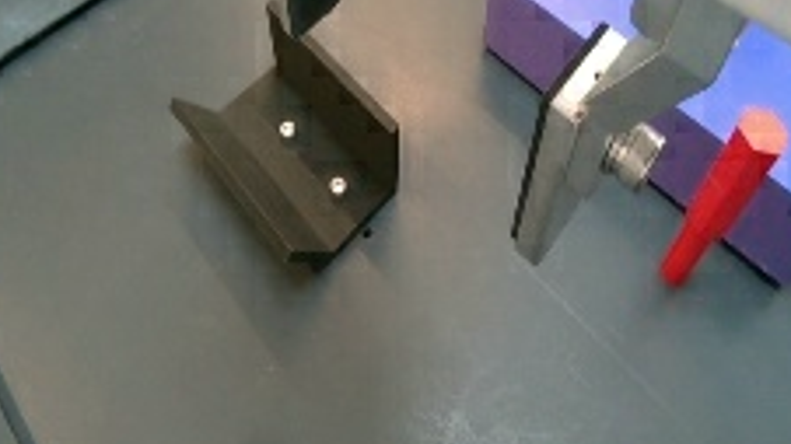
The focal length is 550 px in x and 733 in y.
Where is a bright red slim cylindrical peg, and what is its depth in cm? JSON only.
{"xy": [757, 141], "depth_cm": 24.7}
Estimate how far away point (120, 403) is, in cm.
29.9
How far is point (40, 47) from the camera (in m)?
0.418
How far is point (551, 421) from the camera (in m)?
0.295
